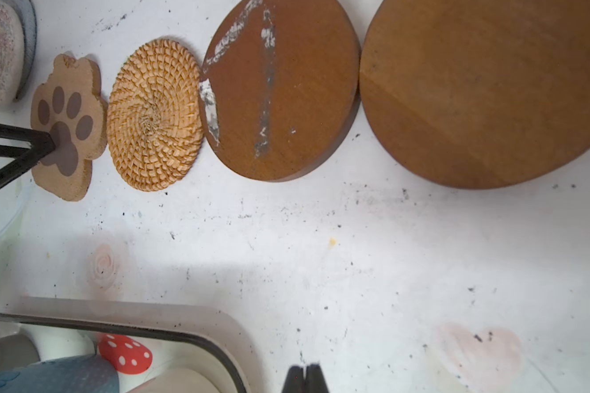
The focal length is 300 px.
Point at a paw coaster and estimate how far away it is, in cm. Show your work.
Pixel: (69, 105)
Edges: (67, 55), (69, 200)
Apparent span = √((69 − 67)² + (200 − 55)²) = 145 px
Actual span ≈ 12.6 cm
Depth = focal length × actual span ÷ apparent span = 300 × 12.6 ÷ 145 = 26.1 cm
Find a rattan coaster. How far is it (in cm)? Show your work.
Pixel: (154, 129)
Edges: (150, 42), (158, 190)
Apparent span = √((158 − 150)² + (190 − 42)²) = 148 px
Actual span ≈ 10.8 cm
Depth = focal length × actual span ÷ apparent span = 300 × 10.8 ÷ 148 = 21.9 cm
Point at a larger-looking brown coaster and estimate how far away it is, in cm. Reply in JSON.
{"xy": [508, 48], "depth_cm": 12.6}
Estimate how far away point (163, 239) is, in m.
0.23
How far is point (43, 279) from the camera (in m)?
0.30
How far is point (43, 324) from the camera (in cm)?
26.8
